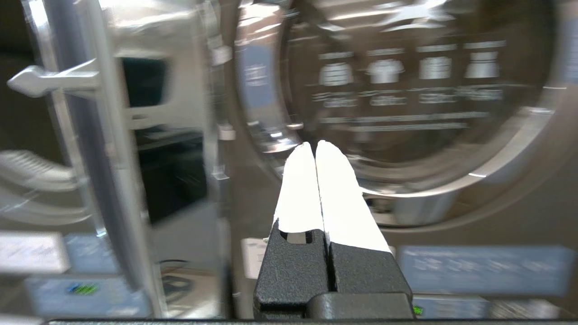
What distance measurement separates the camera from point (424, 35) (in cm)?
42.2

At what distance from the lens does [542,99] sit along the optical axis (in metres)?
0.429

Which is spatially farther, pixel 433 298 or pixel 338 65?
pixel 433 298

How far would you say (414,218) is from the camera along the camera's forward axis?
506 mm

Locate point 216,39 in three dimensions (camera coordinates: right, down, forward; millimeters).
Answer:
(-118, -202, 483)

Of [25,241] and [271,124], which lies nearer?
[271,124]

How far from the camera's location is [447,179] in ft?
1.551

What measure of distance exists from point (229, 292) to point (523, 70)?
68.8 cm

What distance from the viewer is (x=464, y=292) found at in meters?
0.539

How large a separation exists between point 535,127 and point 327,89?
318 mm

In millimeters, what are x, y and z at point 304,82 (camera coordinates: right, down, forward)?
(23, -125, 464)

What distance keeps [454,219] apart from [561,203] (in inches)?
6.63

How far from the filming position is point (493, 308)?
543mm

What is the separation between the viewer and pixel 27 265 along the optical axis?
27.30 inches

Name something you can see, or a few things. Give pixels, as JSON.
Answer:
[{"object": "latch hook", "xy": [31, 81]}, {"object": "round glass door", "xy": [406, 90]}]

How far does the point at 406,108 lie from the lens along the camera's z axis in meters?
0.455

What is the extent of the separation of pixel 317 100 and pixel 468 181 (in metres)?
0.274
